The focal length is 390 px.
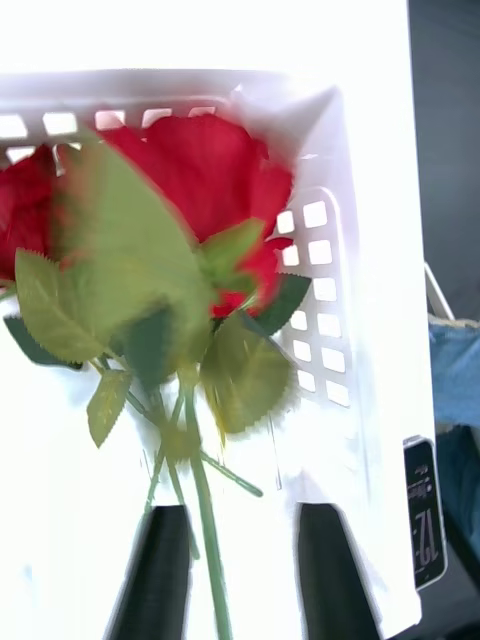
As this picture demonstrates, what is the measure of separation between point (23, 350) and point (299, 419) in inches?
8.57

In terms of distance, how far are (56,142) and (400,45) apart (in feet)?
1.028

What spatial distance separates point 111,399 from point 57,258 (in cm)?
9.1

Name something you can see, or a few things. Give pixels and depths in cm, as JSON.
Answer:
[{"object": "rose", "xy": [204, 190], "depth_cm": 22.3}]

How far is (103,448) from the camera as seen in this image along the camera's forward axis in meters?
0.290

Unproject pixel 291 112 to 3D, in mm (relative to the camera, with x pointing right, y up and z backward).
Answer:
(32, 118, -220)

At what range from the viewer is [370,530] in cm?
26.8

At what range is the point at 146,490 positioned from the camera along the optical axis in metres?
0.305

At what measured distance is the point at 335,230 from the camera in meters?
0.238

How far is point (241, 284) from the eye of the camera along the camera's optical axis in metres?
0.235

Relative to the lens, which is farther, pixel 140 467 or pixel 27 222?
pixel 140 467

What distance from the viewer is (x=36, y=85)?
6.50 inches

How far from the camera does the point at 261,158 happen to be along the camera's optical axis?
9.11 inches

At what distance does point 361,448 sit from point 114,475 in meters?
0.181

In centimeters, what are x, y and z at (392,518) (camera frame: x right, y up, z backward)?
(10.7, -13.3, -26.3)

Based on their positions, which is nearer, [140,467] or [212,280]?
[212,280]

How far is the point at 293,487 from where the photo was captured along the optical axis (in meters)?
0.345
